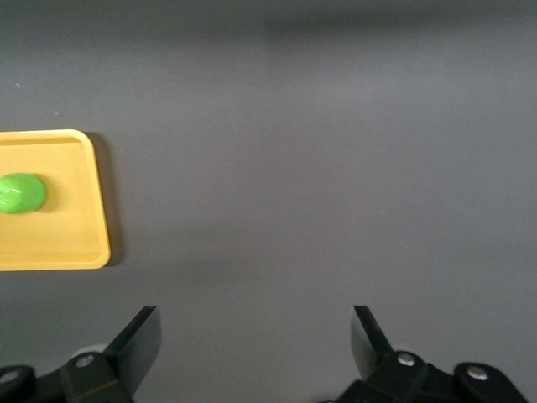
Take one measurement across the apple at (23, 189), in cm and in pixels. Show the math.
True size ~ 7.1 cm
Endpoints: (23, 173), (23, 211)
Apparent size = 211 - 173 = 38 px
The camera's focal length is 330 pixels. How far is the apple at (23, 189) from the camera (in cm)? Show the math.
Depth = focal length * true size / apparent size = 330 * 7.1 / 38 = 61.7 cm
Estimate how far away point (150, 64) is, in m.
0.564
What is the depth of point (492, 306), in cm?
63.1
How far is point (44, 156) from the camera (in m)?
0.607
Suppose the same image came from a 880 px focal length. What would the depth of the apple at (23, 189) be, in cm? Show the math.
Depth = focal length * true size / apparent size = 880 * 7.1 / 38 = 164.4 cm
